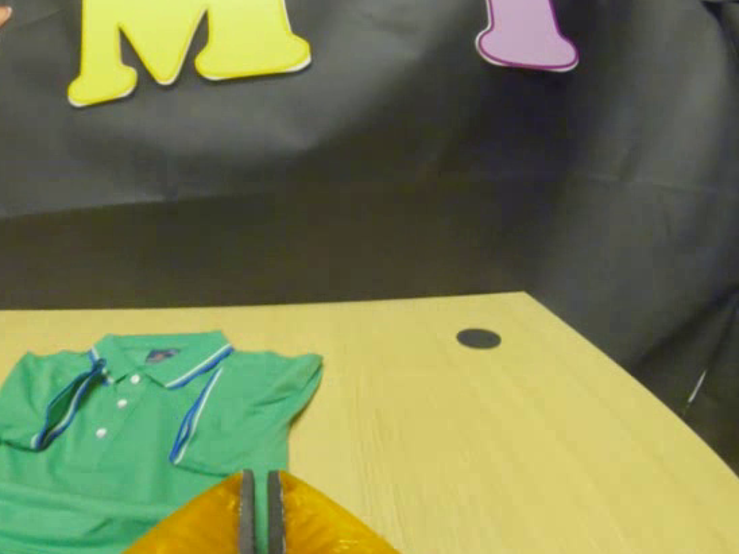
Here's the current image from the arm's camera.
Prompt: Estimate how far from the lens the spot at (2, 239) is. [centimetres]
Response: 48.8 centimetres

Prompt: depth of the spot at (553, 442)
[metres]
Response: 0.316 metres

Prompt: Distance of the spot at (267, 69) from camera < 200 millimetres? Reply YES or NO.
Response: NO

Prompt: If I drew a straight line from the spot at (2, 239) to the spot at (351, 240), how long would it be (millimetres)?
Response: 543 millimetres

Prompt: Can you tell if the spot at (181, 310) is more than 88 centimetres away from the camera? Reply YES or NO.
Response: NO

